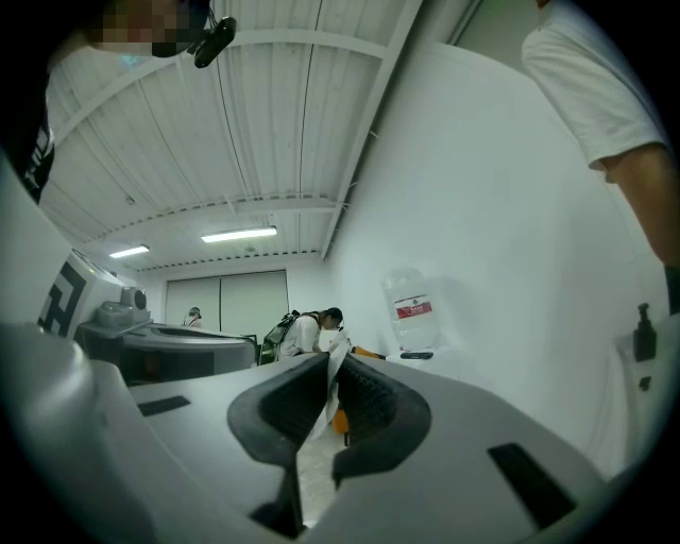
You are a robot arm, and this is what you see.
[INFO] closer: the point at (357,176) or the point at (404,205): point at (404,205)
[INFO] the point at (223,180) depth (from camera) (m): 1.57
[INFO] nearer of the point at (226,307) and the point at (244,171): point at (244,171)
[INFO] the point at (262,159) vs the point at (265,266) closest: point at (262,159)
